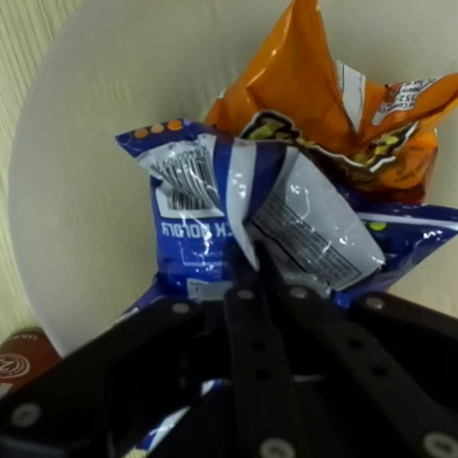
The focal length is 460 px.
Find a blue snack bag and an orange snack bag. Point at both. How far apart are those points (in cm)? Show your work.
Blue snack bag: pixel (189, 236), depth ≈ 15.5 cm
Orange snack bag: pixel (291, 83), depth ≈ 17.1 cm
Gap across the image ≈ 6.8 cm
Depth gap = 17.1 - 15.5 = 1.6 cm
Straight-line distance = √(gap across the image² + depth gap²) = √(6.8² + 1.6²) = 7.0 cm
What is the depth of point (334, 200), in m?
0.149
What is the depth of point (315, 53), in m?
0.167
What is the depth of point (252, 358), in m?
0.090
